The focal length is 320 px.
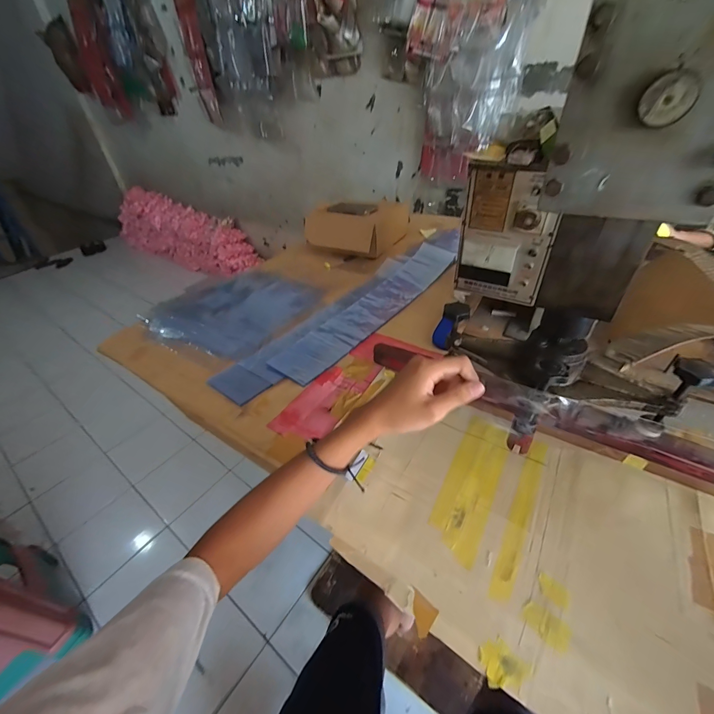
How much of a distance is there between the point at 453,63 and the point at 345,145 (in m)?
0.737

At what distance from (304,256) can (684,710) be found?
1119 mm

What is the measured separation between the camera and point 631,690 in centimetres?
27.2

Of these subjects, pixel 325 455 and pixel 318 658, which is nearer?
pixel 325 455

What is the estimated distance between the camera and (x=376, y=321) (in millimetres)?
709

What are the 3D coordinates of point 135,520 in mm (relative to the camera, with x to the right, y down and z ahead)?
(-912, 672, 1335)

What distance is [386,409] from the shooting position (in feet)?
1.123

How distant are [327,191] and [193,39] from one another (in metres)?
1.080

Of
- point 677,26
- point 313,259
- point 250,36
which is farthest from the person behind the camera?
point 250,36

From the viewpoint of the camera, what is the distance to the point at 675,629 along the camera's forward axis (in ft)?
0.964

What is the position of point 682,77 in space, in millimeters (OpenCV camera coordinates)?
(202, -173, 202)

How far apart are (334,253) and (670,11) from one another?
89.2cm

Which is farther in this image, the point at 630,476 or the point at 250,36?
the point at 250,36

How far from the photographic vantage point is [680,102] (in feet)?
0.678

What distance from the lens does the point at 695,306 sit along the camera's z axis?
542mm

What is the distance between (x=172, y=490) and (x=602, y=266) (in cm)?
166.4

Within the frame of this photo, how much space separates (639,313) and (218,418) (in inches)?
31.81

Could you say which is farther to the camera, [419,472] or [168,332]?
[168,332]

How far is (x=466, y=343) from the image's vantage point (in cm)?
44.2

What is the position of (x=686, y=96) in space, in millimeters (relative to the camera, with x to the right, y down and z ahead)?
(207, -164, 205)

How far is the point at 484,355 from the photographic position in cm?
42.4

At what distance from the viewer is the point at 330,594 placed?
41.03 inches

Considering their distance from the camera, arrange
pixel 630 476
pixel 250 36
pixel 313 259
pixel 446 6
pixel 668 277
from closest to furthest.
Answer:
pixel 630 476
pixel 668 277
pixel 313 259
pixel 446 6
pixel 250 36
